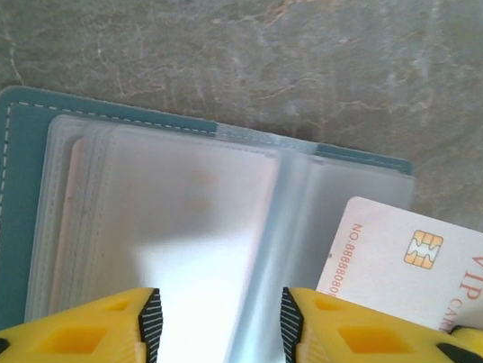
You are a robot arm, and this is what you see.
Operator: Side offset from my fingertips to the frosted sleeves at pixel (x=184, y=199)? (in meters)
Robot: left: 0.010 m
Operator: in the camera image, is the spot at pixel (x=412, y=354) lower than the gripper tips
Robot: yes
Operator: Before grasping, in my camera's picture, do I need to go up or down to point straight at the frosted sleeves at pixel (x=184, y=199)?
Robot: up
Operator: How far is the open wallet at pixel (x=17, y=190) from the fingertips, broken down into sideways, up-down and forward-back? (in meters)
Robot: left: 0.050 m, up: 0.031 m, forward: 0.005 m
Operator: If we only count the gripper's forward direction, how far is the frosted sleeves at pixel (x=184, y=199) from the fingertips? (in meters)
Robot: 0.019 m
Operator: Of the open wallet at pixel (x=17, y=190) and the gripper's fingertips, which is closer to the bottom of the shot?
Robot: the gripper's fingertips
